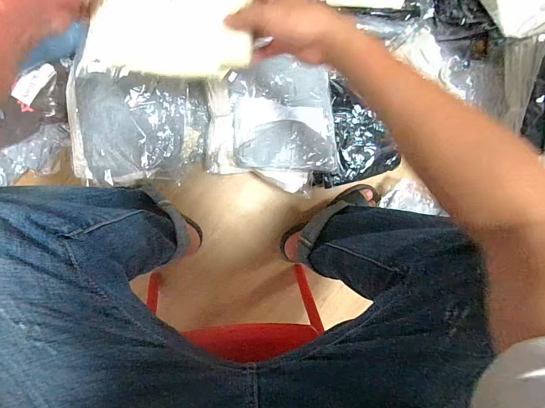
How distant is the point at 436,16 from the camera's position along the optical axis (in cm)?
67.2

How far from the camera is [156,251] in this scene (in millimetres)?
479

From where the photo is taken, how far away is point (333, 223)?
59.0cm

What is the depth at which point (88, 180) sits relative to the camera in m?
0.597

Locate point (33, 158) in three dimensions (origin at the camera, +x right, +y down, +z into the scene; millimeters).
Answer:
(-512, -98, 635)

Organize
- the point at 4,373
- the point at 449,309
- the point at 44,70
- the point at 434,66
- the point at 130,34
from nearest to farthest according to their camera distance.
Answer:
the point at 4,373 → the point at 449,309 → the point at 130,34 → the point at 44,70 → the point at 434,66

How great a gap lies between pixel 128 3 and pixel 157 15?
32 mm

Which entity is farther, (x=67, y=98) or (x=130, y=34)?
(x=67, y=98)

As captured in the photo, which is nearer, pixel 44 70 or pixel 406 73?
pixel 406 73

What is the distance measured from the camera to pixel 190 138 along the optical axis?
0.616 m

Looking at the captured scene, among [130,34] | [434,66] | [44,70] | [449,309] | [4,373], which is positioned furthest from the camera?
[434,66]

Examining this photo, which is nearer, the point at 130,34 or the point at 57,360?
the point at 57,360

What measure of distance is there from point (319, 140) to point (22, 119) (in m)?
0.602

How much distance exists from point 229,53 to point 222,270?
0.503 meters

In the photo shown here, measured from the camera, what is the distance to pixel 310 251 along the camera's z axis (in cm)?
61.0

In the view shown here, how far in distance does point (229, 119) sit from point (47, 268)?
0.414m

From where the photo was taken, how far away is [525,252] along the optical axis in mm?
235

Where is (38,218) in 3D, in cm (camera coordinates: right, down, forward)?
(-21.6, 1.3, 27.6)

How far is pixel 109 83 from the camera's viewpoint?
533 mm

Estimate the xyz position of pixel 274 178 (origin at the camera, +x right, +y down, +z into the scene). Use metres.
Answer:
(0.002, -0.052, 0.641)

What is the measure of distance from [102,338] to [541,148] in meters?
0.803

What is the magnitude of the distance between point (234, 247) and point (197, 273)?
10.4 cm

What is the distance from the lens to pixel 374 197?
785 millimetres
